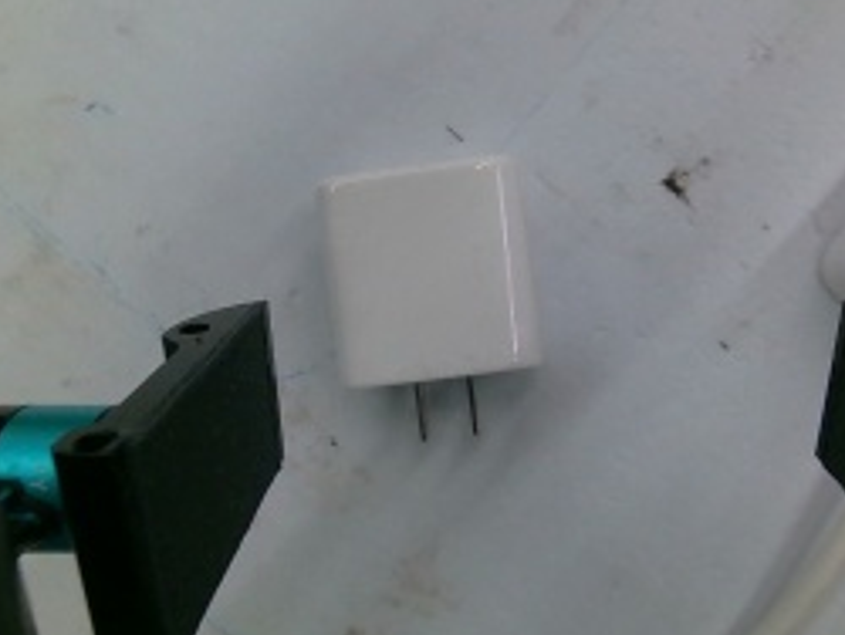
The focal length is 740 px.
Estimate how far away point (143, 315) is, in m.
0.193
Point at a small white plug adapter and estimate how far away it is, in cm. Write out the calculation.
Location: (427, 271)
Opposite edges: (414, 166), (443, 377)
Size in pixels = sqrt((443 - 414)^2 + (377 - 166)^2) = 213 px
Actual size: about 4.7 cm
Distance from the camera = focal length * actual size / size in pixels = 740 * 4.7 / 213 = 16.3 cm
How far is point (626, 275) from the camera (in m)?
0.187
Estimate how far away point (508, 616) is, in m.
0.190
